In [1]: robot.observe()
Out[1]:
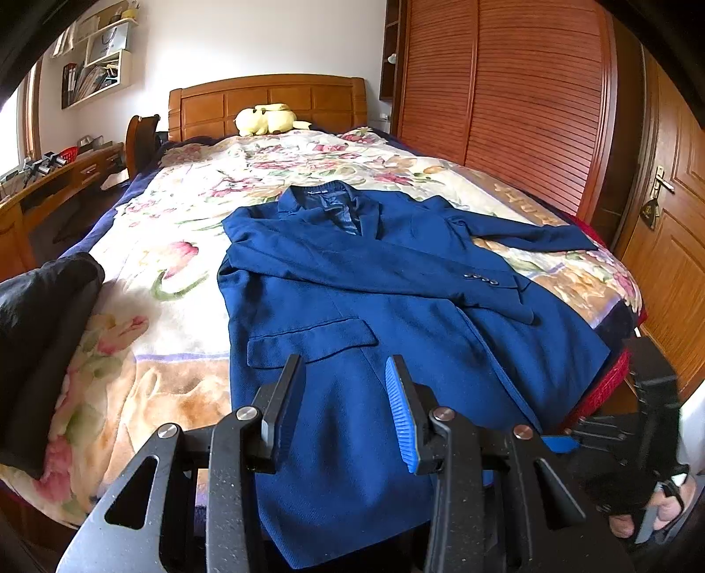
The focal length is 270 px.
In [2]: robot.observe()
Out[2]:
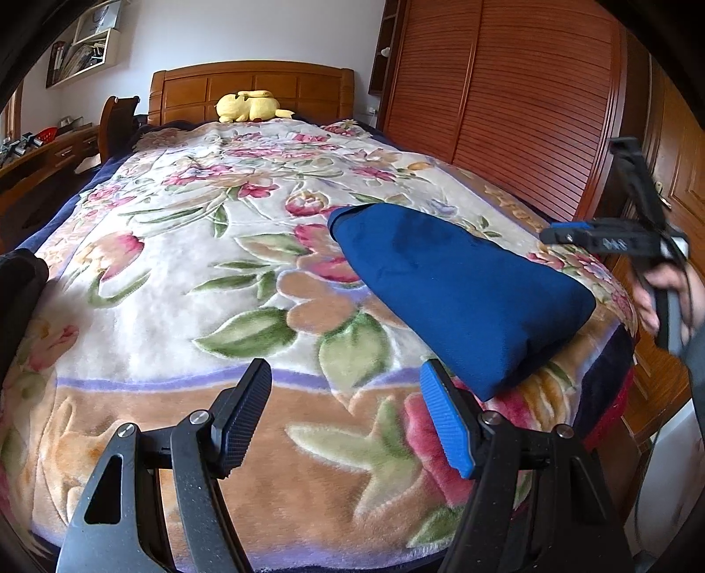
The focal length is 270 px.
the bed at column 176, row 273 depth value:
280 millimeters
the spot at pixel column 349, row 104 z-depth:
1582 millimeters
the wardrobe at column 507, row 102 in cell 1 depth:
732 millimeters
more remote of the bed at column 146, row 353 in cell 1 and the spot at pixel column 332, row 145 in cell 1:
The spot at pixel column 332, row 145 in cell 1
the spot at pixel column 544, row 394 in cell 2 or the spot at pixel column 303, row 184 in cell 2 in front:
The spot at pixel column 544, row 394 in cell 2
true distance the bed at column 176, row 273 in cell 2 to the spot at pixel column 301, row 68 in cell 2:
1841 millimeters
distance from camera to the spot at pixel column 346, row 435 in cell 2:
167 millimeters
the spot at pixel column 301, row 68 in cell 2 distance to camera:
1333 millimeters
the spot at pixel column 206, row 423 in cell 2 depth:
70 millimeters
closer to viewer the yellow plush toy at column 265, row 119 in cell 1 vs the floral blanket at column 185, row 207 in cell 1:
The floral blanket
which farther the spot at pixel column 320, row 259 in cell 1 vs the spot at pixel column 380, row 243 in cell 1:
The spot at pixel column 380, row 243 in cell 1
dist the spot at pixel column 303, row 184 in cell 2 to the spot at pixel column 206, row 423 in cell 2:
580 millimeters
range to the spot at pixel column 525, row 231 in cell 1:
505 millimeters
